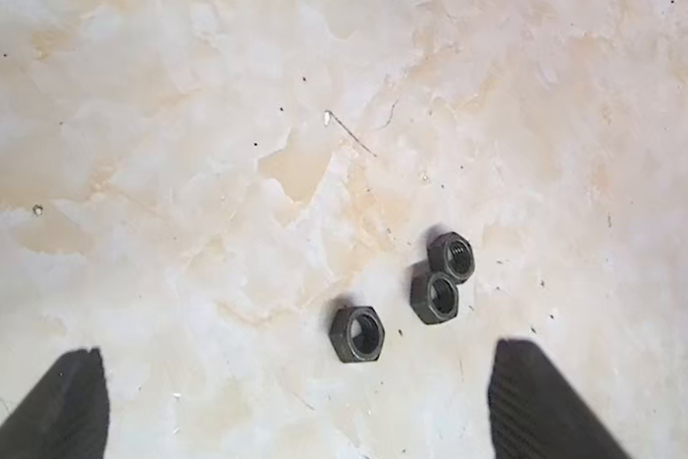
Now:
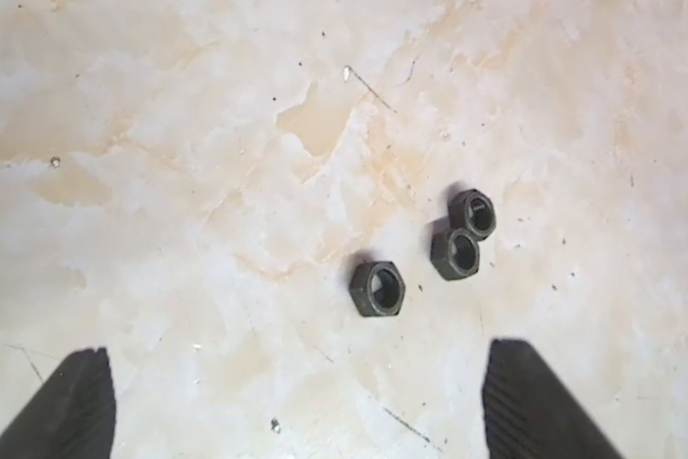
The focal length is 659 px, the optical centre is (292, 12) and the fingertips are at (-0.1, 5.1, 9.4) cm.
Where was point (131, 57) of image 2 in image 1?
[115, 104]
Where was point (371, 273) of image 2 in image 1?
[350, 318]
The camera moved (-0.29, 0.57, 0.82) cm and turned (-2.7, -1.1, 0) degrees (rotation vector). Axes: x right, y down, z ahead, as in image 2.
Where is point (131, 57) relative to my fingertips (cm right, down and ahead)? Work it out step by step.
Match in image 1: (115, 104)
Lens distortion: small, but non-square pixels can throw off triangulation
Estimated depth ≈ 27.3 cm
Right of the camera ≈ -6.7 cm
Down from the camera ≈ 1.7 cm
Offset = (right, down, depth) - fingertips = (-6.7, 1.7, 27.3) - (-0.1, 5.1, 9.4) = (-6.6, -3.4, 17.9) cm
If I closed now, would that point be between the fingertips? no
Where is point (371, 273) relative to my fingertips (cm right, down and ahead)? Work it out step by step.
Match in image 1: (350, 318)
Lens distortion: small, but non-square pixels can throw off triangulation
Estimated depth ≈ 28.0 cm
Right of the camera ≈ 3.3 cm
Down from the camera ≈ 10.4 cm
Offset = (right, down, depth) - fingertips = (3.3, 10.4, 28.0) - (-0.1, 5.1, 9.4) = (3.4, 5.3, 18.6) cm
If I closed now, would that point be between the fingertips? no
